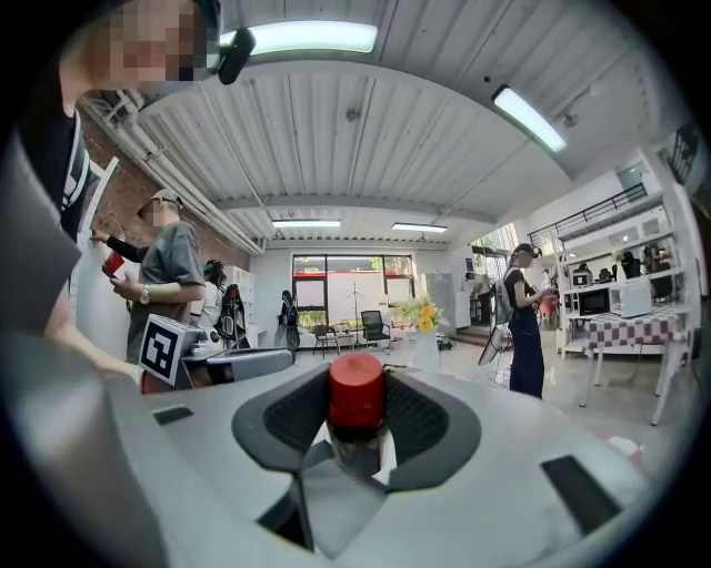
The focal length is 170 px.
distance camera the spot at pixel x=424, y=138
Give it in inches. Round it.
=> Close to 60 inches.
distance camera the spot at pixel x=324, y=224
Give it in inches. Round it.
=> Close to 113 inches.
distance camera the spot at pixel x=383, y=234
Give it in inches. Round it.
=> Close to 174 inches.
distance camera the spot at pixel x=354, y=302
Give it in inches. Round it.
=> Close to 178 inches.
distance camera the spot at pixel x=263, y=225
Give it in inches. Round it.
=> Close to 138 inches.
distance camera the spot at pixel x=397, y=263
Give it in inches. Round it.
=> Close to 189 inches.
